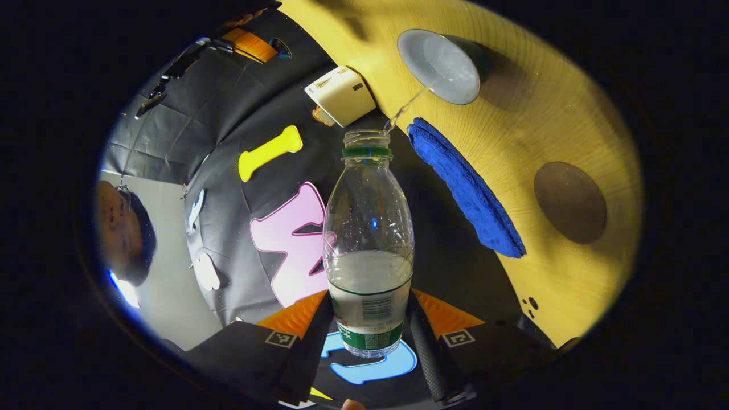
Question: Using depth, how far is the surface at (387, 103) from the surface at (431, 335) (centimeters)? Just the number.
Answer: 49.8

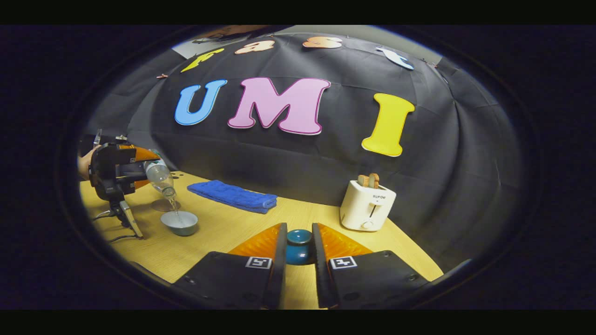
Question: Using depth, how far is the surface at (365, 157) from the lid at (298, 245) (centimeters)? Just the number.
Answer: 47.1

